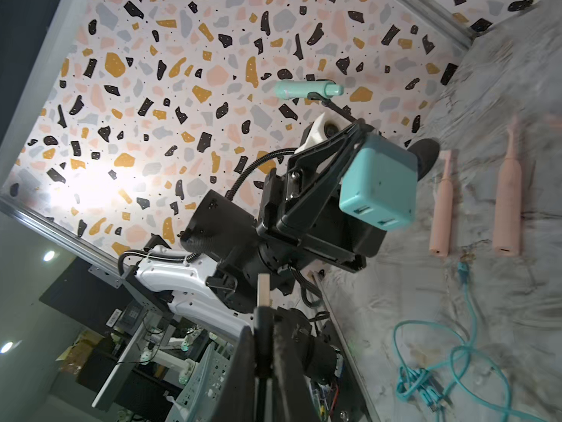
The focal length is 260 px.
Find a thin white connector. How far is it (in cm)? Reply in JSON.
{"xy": [262, 287], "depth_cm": 10.2}
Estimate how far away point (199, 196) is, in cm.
76.6
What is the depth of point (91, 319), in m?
0.82
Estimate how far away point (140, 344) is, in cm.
90.3
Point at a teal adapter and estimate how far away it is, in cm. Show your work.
Location: (378, 187)
Edges: (364, 221), (406, 150)
Span in pixels = √((406 - 364)² + (221 - 150)²) = 82 px
Actual span ≈ 4.8 cm
Distance from the camera = focal length × actual span / span in pixels = 260 × 4.8 / 82 = 15.2 cm
